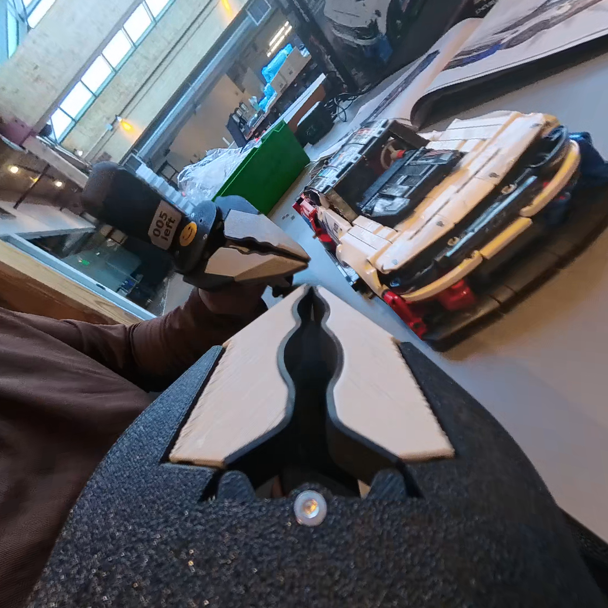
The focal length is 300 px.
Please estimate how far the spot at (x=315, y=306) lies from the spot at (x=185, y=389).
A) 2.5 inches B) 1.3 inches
A
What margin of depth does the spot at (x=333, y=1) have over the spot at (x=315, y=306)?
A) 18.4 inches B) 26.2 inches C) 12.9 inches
A
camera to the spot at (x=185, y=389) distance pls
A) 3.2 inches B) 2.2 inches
A
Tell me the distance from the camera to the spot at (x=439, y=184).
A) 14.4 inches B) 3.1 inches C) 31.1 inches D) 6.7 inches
D
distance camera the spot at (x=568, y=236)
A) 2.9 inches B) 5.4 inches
B
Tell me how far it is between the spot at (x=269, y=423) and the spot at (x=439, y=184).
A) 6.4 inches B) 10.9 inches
A
